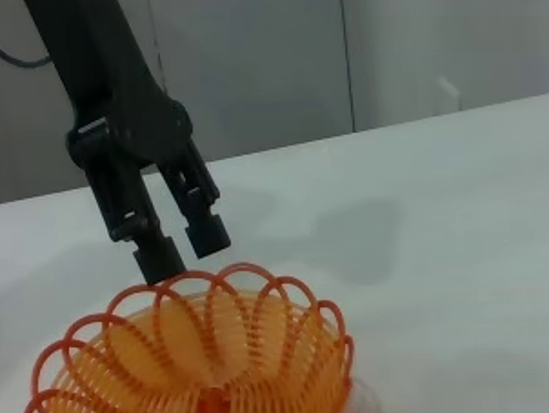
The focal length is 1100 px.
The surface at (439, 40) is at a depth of 152.6 centimetres.
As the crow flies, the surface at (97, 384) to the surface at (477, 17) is 95.5 centimetres.
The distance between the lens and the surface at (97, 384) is 52.5 centimetres.
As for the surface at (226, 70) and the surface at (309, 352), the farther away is the surface at (226, 70).
